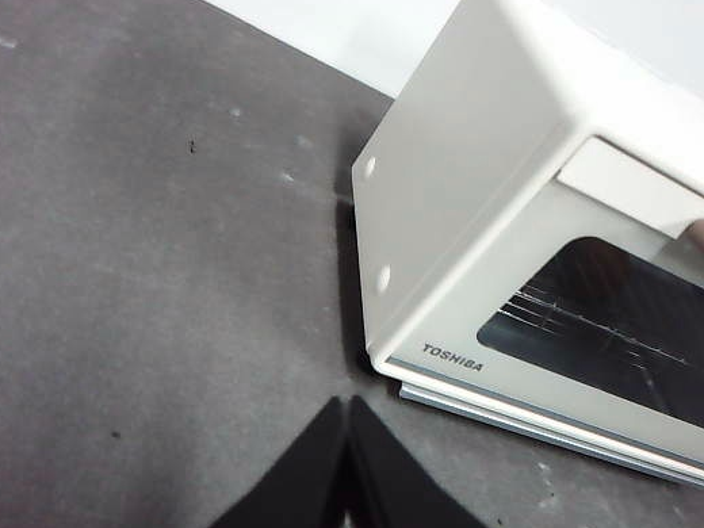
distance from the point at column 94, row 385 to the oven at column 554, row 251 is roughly 22.6 centimetres
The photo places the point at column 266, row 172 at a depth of 49.1 centimetres.
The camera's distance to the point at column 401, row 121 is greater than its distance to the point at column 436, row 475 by 7.5 centimetres.
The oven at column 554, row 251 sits 29.6 centimetres from the camera.
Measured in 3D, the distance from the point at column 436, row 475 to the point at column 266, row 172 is 26.5 centimetres.
